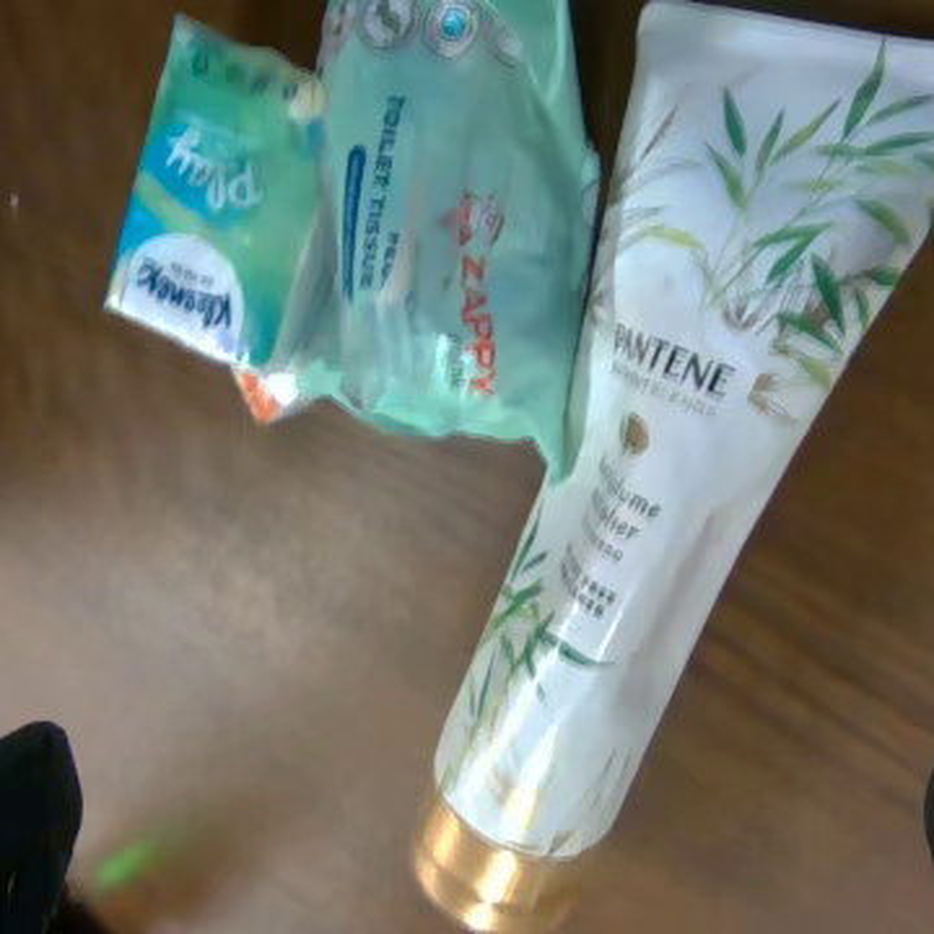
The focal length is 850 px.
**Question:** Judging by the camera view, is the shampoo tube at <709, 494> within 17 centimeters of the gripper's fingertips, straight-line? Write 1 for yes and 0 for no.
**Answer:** 1

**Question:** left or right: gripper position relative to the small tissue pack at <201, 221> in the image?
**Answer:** right

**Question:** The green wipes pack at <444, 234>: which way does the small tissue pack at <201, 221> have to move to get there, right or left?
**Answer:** right

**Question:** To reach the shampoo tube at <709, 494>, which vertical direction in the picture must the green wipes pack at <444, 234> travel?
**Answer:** down

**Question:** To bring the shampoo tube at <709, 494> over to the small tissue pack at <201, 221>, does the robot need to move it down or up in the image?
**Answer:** up

